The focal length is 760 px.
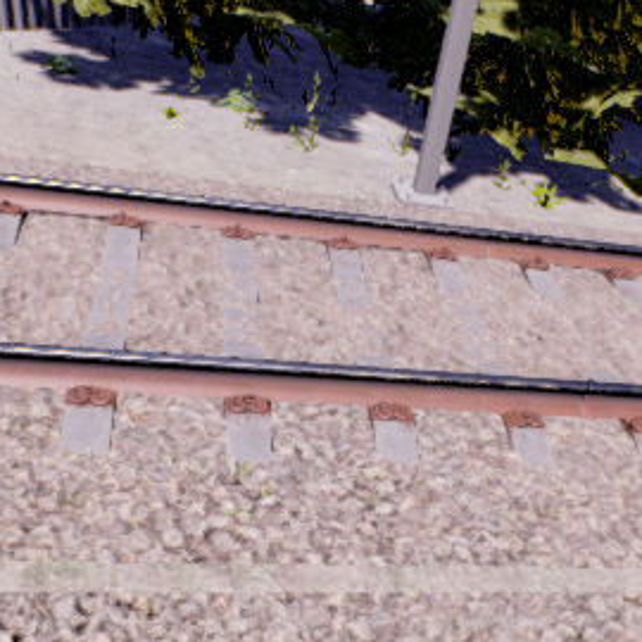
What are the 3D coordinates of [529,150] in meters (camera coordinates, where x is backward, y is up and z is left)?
(-9.67, 1.96, -2.56)

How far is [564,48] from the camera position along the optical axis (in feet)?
25.7

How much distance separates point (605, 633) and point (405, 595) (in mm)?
910

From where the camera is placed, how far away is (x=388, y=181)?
793 cm

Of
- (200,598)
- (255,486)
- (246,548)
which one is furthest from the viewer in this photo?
(255,486)

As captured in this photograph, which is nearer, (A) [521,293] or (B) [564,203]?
(A) [521,293]

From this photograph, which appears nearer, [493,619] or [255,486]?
[493,619]

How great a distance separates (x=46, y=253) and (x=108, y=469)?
2152 millimetres

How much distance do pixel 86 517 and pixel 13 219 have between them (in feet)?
9.08

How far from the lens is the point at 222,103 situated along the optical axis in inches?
346

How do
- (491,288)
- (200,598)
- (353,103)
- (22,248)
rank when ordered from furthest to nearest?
(353,103)
(491,288)
(22,248)
(200,598)

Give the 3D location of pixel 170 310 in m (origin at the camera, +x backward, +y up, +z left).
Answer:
(-4.87, 0.02, 0.91)

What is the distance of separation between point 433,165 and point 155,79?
12.6 ft

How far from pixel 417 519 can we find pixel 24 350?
6.84 ft

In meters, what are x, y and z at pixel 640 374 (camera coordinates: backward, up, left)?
(-5.04, -0.38, -2.18)

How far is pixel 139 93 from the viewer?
354 inches

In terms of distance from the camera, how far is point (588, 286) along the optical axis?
614 cm

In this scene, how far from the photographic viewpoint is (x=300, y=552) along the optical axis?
11.1 feet

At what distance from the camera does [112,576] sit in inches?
125

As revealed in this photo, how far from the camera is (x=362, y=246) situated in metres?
6.12

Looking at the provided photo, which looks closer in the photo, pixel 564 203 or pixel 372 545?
pixel 372 545

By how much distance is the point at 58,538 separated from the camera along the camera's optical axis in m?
3.27

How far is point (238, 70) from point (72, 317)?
6.65 meters
